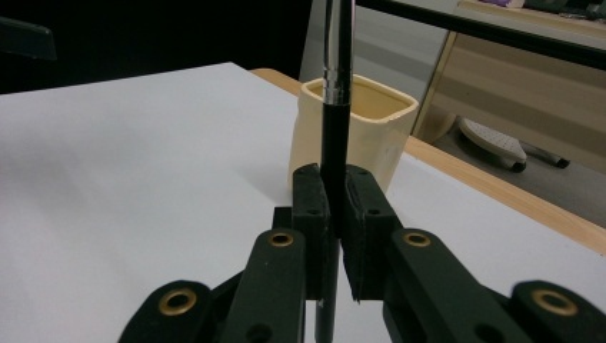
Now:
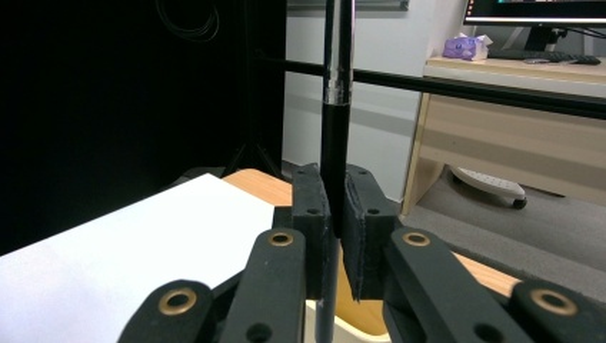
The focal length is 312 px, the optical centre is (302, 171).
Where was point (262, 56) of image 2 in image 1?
out of view
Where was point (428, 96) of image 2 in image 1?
[452, 40]
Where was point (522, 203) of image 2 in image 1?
[521, 167]
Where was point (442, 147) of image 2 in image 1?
[456, 97]
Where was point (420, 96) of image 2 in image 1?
[445, 40]
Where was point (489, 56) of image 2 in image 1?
[525, 5]
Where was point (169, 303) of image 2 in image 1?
on the gripper
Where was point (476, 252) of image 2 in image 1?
hidden
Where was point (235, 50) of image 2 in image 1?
out of view
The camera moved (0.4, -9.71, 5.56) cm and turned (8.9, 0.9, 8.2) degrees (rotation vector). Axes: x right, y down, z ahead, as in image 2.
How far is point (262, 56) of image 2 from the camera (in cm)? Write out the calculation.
Match in image 1: out of view, so can't triangulate
Estimated depth ≈ 133.3 cm
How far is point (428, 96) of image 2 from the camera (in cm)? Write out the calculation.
Match in image 1: (452, 40)
Lens distortion: small
Corrected for the turn = (452, 40) rotated by (-8.9, -0.9, -8.2) degrees = (422, 76)
Shift in y = 76 - 96 = -20 px
Pixels from centre = 76 - 171 = -95 px
Depth = (focal length × move down - pixels from centre × move ahead) / shift = (312 × (-9.71) - (-95) × 5.56) / (-20) = (-3029.52 - (-528.2)) / (-20) = -2501.32 / (-20) = 125.1 cm
